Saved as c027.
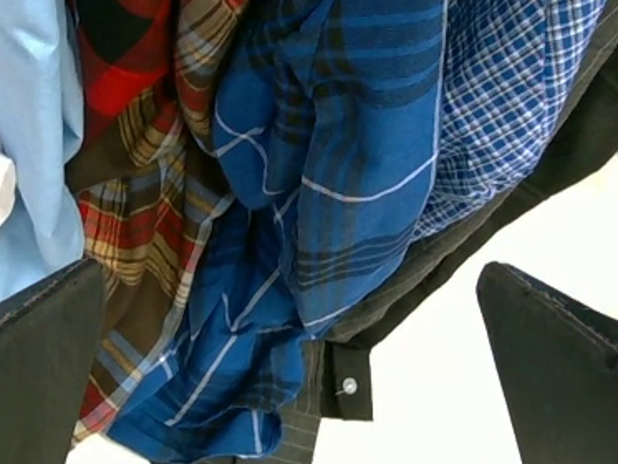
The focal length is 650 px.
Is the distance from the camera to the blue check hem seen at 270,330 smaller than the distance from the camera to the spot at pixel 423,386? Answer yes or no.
yes
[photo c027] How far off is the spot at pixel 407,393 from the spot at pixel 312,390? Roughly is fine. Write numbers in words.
nine centimetres
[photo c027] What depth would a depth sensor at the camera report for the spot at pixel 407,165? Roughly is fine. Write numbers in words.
twenty-four centimetres
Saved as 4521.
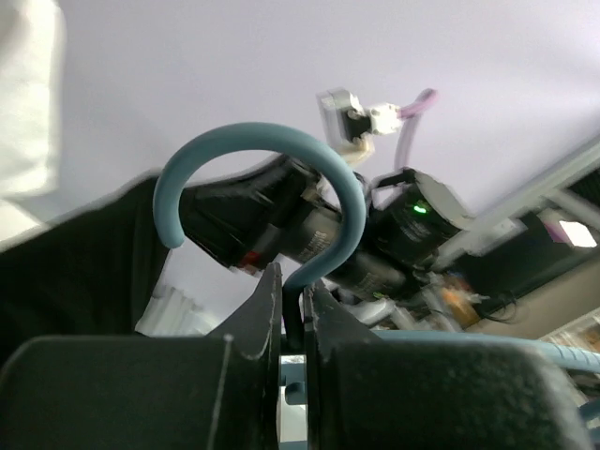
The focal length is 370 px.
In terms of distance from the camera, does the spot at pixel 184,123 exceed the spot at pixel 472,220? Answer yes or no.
yes
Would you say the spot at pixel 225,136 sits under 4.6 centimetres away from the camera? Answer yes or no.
no
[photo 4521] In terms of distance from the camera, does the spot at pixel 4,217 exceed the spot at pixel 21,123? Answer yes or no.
yes
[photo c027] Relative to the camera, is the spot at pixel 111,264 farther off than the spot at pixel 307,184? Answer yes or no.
yes
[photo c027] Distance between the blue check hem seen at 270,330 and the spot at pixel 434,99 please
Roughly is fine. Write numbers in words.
twenty-six centimetres
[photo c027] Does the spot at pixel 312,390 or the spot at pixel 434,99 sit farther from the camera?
the spot at pixel 312,390
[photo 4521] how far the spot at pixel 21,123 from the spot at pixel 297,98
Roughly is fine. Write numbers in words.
forty-three centimetres
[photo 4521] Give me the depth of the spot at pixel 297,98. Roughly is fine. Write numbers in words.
sixty-one centimetres
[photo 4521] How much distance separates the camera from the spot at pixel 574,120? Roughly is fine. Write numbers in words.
sixty-three centimetres
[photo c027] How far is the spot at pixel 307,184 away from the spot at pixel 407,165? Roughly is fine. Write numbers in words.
four centimetres
